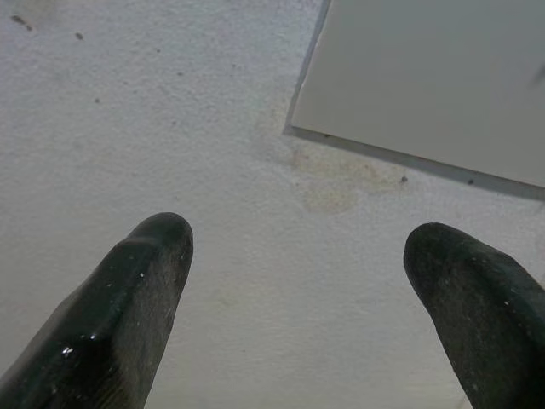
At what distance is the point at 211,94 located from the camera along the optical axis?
205mm

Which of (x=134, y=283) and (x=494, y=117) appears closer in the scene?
(x=134, y=283)

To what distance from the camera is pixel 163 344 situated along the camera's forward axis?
8.2cm

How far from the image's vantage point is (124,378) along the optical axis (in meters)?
0.06

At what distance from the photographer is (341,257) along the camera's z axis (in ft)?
0.89

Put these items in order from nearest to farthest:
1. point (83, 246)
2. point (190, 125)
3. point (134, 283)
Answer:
point (134, 283) < point (190, 125) < point (83, 246)

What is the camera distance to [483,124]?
229 mm

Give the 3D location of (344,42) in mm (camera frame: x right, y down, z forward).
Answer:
(40, -93, 199)

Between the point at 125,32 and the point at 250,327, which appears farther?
the point at 250,327

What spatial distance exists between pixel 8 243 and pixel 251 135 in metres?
0.18

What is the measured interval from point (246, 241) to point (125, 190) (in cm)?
9.0

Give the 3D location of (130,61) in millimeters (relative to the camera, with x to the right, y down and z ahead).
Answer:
(-81, -79, 192)

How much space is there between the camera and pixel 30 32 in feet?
0.59

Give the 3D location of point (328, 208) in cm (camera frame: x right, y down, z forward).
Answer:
(3.8, 0.4, 25.0)

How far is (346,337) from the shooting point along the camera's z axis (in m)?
0.32

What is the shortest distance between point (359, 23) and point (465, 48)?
6.8 cm

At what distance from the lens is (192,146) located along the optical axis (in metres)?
0.22

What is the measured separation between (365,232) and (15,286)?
0.26 metres

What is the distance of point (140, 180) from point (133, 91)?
0.06 metres

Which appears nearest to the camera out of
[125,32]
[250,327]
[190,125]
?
[125,32]

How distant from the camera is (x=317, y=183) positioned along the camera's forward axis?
24.0 cm

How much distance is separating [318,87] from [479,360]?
174mm
